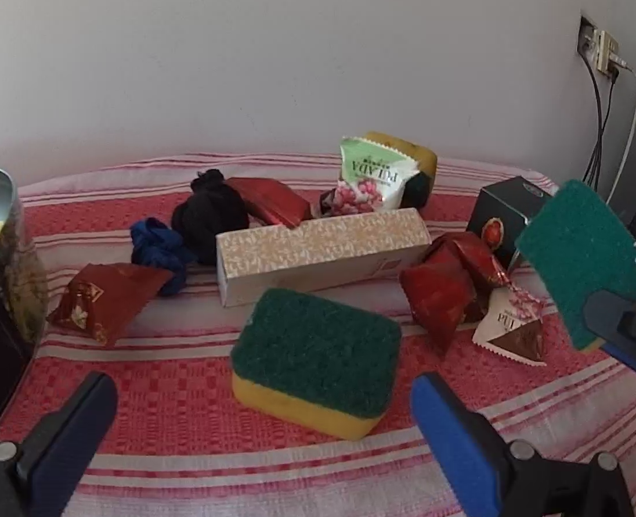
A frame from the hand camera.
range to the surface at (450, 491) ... 0.126 m
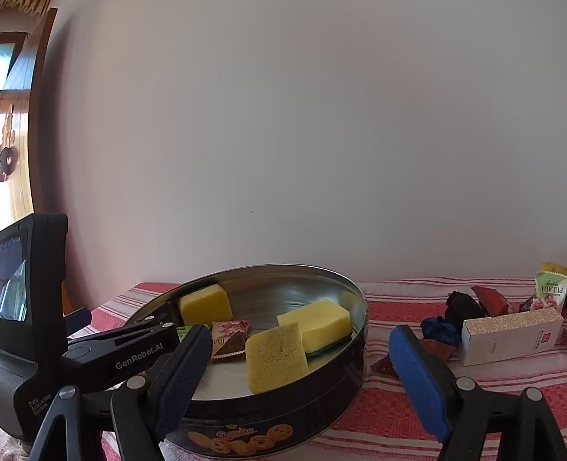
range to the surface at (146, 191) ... 0.546 m
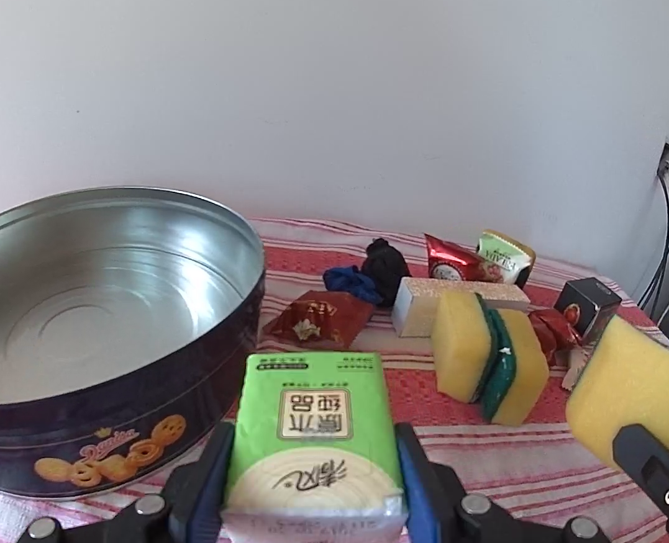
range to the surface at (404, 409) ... 0.225 m
